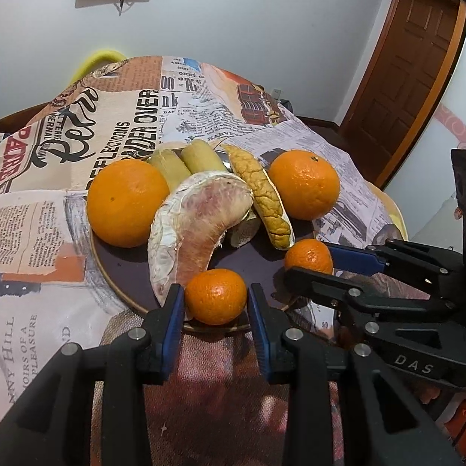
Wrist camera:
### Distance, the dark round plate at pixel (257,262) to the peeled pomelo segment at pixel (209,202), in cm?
7.1 centimeters

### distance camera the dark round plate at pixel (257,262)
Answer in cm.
18.8 centimeters

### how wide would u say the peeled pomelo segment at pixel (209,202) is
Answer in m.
0.044 meters

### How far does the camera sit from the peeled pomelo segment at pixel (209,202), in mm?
147 millimeters

